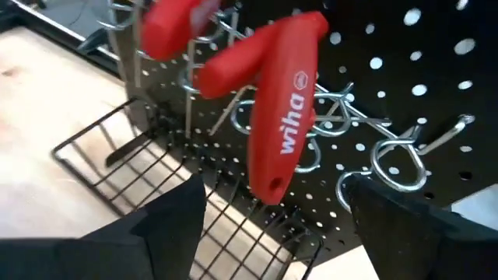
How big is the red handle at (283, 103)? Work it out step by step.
Actual span ≈ 8.3 cm
Opposite edges: (269, 204), (297, 17)
Span in pixels = sqrt((297 - 269)^2 + (204 - 17)^2) = 189 px
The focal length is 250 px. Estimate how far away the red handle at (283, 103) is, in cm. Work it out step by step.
Distance = focal length * actual span / span in pixels = 250 * 8.3 / 189 = 11.0 cm
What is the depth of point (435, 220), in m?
0.064
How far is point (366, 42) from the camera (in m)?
0.115
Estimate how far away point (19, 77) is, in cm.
36.7
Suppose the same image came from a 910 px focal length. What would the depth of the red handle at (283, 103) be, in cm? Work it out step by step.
Distance = focal length * actual span / span in pixels = 910 * 8.3 / 189 = 40.0 cm
